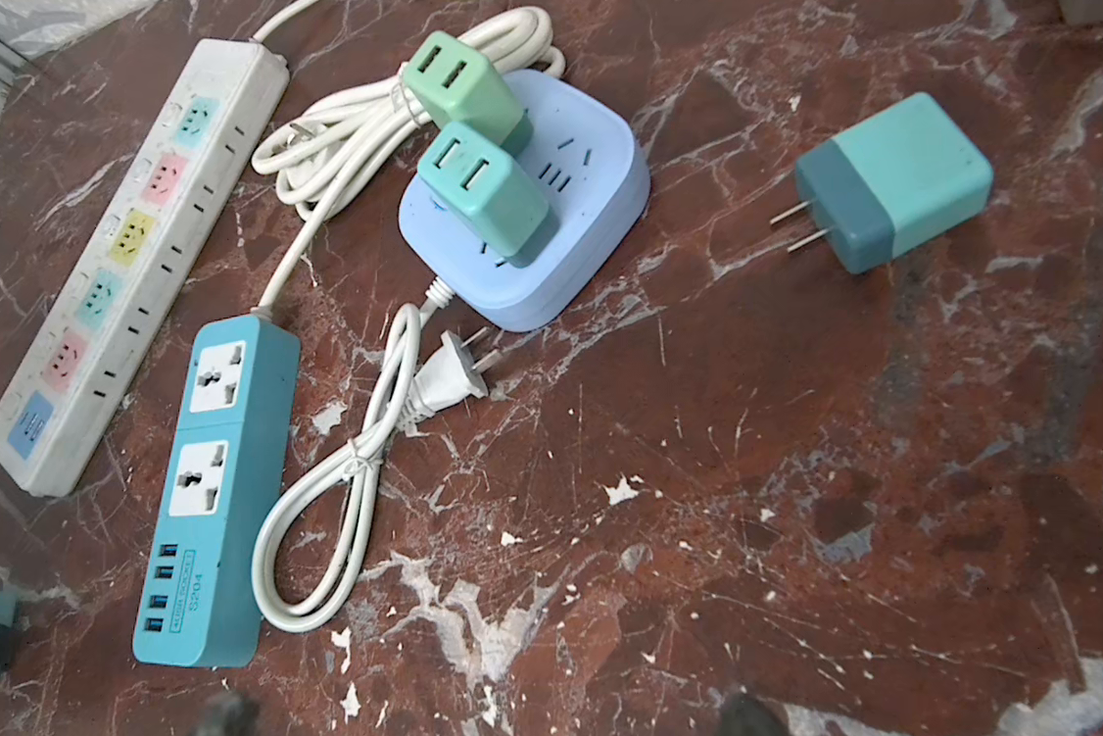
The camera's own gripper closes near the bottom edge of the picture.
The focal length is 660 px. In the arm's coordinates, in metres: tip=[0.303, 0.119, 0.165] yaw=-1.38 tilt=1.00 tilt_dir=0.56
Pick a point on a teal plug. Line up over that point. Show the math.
Teal plug: at (897, 179)
Spot straight below the gripper: (703, 696)
Gap right in the picture ~ 0.090 m
Gap up in the picture ~ 0.145 m
Picture right, in the arm's axes = (cos(yaw), sin(yaw)) = (cos(-1.38), sin(-1.38)) = (0.190, -0.982)
Picture up, in the arm's axes = (-sin(yaw), cos(yaw)) = (0.982, 0.190)
Move = gap right * picture right + gap up * picture up = 0.090 * (0.190, -0.982) + 0.145 * (0.982, 0.190) = (0.159, -0.061) m
Goal = tip + move = (0.303, 0.119) + (0.159, -0.061) = (0.462, 0.058) m
Distance to move = sqrt(0.159**2 + (-0.061)**2) = 0.170 m
Already lined up (within 0.02 m)? 0.170 >= 0.02, so no
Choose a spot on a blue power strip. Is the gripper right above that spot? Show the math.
Blue power strip: at (199, 616)
Spot straight below the gripper: (703, 696)
Gap right in the picture ~ -0.210 m
Gap up in the picture ~ 0.030 m
Picture right, in the arm's axes = (cos(yaw), sin(yaw)) = (cos(-1.38), sin(-1.38)) = (0.190, -0.982)
Picture up, in the arm's axes = (-sin(yaw), cos(yaw)) = (0.982, 0.190)
Move = gap right * picture right + gap up * picture up = -0.210 * (0.190, -0.982) + 0.030 * (0.982, 0.190) = (-0.010, 0.212) m
Goal = tip + move = (0.303, 0.119) + (-0.010, 0.212) = (0.293, 0.331) m
Distance to move = sqrt((-0.010)**2 + 0.212**2) = 0.212 m
Lined up (within 0.02 m)? 0.212 >= 0.02, so no
